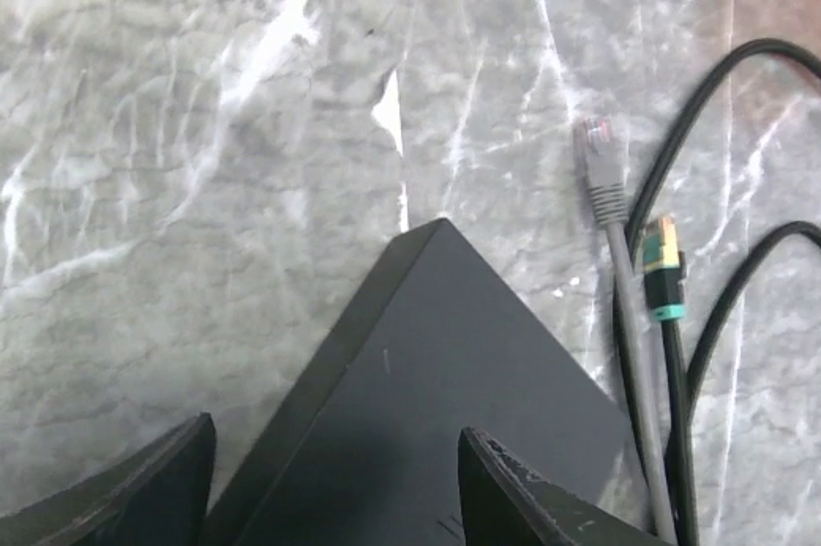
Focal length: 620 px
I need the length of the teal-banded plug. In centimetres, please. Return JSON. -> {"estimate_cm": 4.2}
